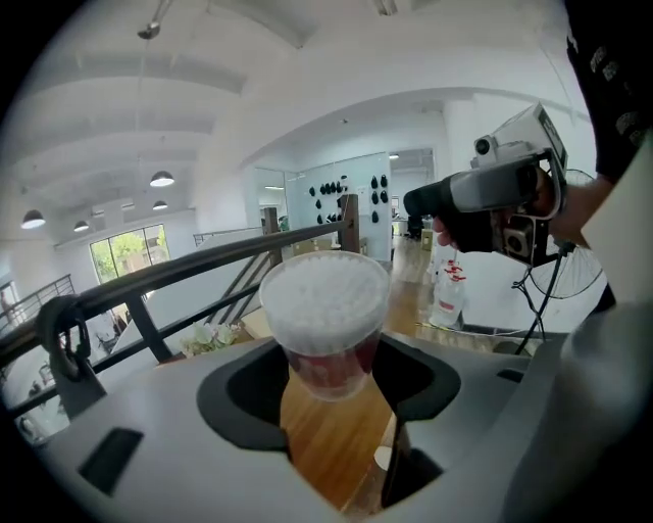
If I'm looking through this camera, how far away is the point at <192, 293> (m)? 1.430 m
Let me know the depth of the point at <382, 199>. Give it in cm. 298.7 cm
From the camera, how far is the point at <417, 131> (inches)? 85.6 in
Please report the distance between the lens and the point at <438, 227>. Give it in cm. 14.1 cm
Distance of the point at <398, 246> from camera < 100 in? no
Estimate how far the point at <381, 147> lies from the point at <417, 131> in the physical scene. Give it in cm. 80.3 cm
